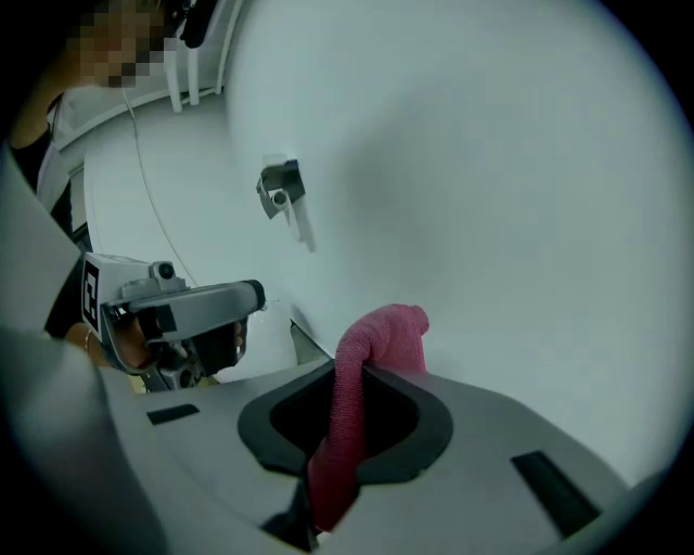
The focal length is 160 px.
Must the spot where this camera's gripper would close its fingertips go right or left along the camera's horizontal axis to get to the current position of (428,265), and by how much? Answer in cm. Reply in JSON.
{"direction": "right", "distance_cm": 14.5}

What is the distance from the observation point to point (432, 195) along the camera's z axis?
21.0cm

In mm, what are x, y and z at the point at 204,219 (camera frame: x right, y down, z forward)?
(-1202, -490, 1063)

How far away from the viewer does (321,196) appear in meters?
0.412

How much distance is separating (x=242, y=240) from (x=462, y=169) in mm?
1524

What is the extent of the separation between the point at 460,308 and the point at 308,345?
4.270ft

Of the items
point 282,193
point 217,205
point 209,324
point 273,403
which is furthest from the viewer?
point 217,205

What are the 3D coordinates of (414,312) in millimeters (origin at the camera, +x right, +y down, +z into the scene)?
(50, 26, 118)

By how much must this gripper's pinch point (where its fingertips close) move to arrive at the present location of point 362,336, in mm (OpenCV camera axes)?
(16, -15, -5)

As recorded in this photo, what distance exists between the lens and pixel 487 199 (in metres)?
0.156

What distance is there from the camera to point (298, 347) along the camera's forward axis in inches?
51.88

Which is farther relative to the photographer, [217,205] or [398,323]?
[217,205]

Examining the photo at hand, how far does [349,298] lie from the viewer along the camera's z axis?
522 millimetres

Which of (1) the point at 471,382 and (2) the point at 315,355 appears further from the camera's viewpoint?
(2) the point at 315,355

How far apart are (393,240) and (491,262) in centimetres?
17.1

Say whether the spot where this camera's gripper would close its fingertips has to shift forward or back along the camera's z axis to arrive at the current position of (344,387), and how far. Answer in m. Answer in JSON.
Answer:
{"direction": "back", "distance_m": 0.021}

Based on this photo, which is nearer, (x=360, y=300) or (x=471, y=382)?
(x=471, y=382)

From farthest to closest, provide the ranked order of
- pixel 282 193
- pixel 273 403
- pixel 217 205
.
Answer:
pixel 217 205, pixel 282 193, pixel 273 403

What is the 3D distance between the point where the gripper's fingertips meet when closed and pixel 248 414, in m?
0.069

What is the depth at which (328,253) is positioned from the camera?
0.507 meters

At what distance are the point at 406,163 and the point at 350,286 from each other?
1.144 ft

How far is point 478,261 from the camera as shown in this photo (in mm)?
195

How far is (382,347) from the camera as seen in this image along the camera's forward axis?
0.104 meters

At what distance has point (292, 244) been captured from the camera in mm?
728

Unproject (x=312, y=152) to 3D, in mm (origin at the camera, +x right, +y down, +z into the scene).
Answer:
(-93, -328, 360)

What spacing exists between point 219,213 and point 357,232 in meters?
1.417

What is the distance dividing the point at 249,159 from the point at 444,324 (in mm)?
1220
